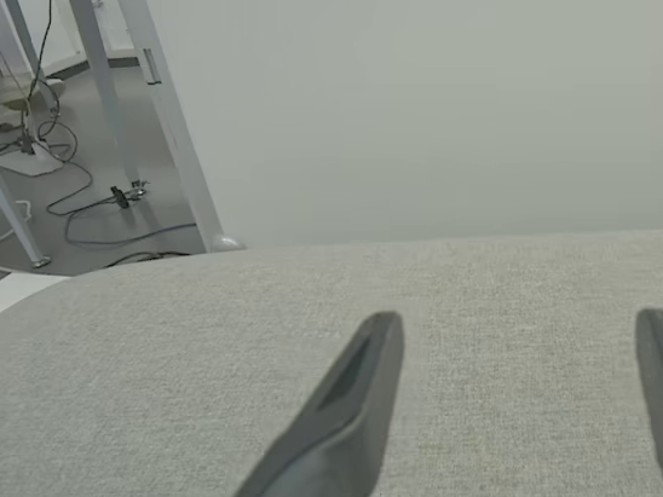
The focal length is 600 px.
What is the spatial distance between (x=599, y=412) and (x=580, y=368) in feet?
0.094

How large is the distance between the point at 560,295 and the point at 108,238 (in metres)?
1.331

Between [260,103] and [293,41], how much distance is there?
0.250 feet

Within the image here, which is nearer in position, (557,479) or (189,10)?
(557,479)

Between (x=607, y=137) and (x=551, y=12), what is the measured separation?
0.431 feet

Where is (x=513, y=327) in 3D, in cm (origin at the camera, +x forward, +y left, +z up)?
(29.3, -9.2, -4.0)

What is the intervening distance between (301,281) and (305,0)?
0.317m

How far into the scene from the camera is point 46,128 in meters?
2.293

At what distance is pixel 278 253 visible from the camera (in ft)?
1.485

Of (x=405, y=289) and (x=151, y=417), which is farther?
(x=405, y=289)

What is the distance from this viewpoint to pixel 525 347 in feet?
0.906

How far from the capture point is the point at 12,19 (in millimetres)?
2405

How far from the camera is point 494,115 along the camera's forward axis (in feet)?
1.901

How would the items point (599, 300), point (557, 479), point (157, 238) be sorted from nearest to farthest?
point (557, 479) < point (599, 300) < point (157, 238)

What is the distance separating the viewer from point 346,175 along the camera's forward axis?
66.7cm

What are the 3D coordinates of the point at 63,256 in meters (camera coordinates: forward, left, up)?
(1.459, 0.560, -0.023)

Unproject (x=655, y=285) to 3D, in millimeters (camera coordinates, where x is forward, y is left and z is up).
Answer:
(298, -178, -20)

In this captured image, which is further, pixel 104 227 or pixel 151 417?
pixel 104 227

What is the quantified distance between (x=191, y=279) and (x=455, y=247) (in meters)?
0.178

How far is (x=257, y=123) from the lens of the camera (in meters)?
0.668

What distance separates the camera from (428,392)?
0.265 metres

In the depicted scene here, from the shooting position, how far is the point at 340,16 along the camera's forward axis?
0.582 m

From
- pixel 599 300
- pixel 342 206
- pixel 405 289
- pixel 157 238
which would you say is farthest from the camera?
pixel 157 238
